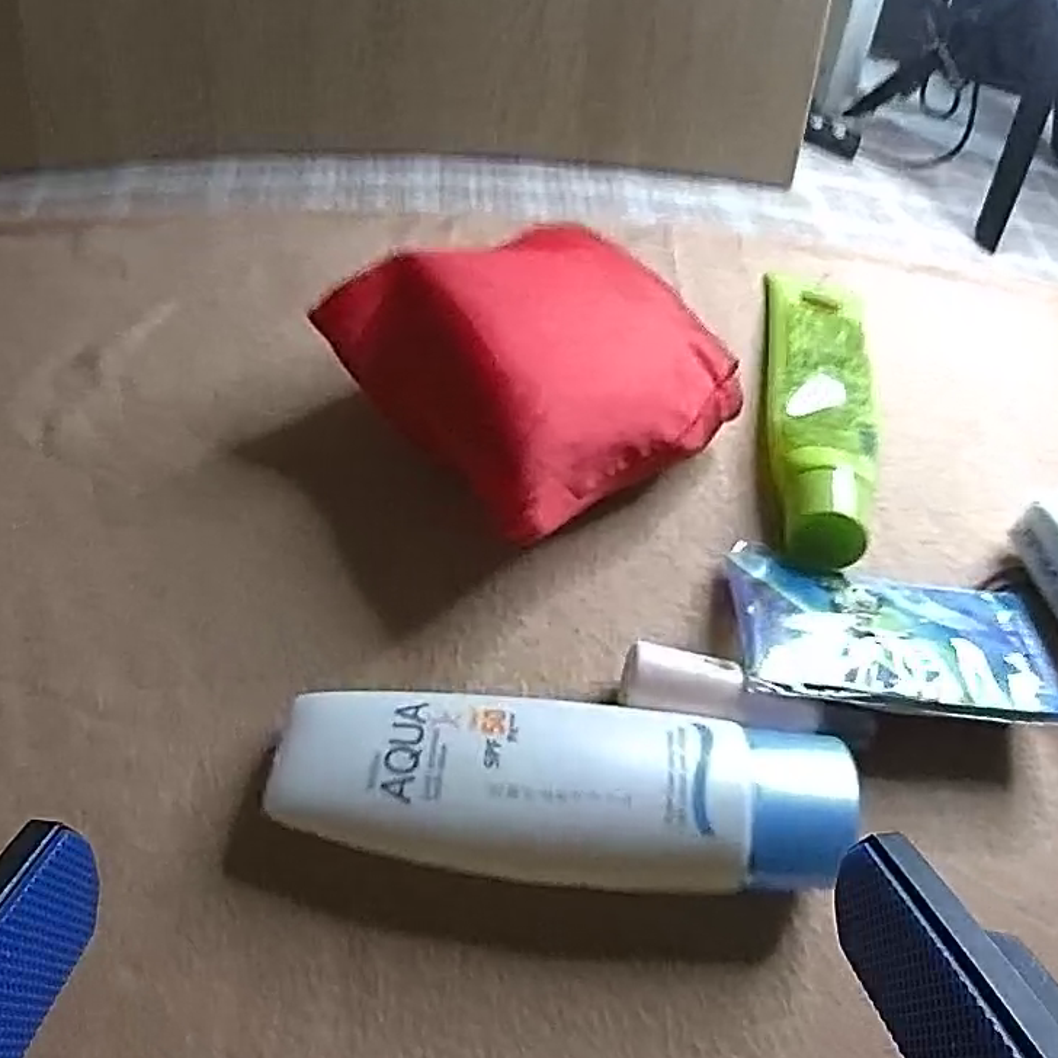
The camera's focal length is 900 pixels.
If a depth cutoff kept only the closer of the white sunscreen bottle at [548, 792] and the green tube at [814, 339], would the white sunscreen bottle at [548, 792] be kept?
yes
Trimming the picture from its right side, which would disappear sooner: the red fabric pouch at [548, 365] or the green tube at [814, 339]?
the green tube
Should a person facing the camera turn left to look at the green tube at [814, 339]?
yes
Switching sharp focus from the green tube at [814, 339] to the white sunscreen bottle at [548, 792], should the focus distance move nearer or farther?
nearer
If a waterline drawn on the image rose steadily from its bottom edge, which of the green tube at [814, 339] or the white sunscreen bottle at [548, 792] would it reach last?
the green tube
